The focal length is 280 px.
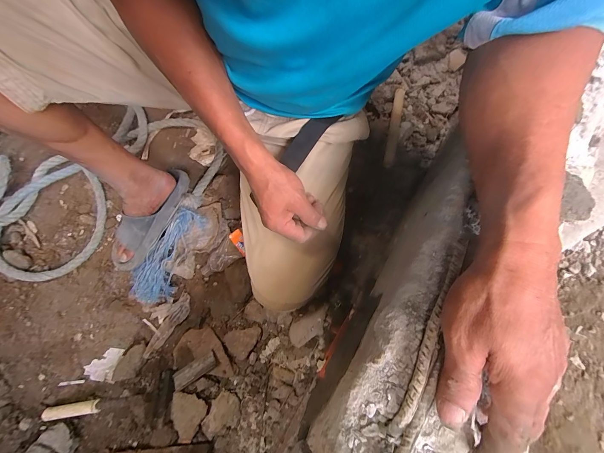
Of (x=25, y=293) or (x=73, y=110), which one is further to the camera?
(x=25, y=293)

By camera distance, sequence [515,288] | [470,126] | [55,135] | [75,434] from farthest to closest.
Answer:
1. [75,434]
2. [55,135]
3. [470,126]
4. [515,288]

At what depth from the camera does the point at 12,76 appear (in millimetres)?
350

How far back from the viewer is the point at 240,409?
24.27 inches

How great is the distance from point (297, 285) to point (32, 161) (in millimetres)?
866

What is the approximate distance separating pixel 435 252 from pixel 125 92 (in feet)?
1.65

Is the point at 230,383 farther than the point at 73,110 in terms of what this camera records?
Yes

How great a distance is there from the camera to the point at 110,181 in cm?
59.2

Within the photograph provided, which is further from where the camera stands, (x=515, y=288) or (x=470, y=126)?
(x=470, y=126)

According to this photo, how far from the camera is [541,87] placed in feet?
0.74

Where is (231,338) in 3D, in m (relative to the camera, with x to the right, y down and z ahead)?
(-0.174, 0.275, 0.678)

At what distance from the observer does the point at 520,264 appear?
0.618ft

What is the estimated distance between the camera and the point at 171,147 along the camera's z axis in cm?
79.2

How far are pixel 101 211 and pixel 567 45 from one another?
92.7 cm

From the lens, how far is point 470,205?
0.28 m

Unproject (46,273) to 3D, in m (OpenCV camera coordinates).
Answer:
(-0.653, 0.122, 0.705)

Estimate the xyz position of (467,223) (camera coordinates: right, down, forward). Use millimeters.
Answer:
(163, -3, 271)

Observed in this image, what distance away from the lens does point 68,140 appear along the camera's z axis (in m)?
0.48

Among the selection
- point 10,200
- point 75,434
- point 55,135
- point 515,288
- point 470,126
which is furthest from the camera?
point 10,200

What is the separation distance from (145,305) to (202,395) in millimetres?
261

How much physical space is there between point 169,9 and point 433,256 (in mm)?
371

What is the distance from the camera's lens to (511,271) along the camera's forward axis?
188 millimetres

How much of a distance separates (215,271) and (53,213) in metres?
0.48
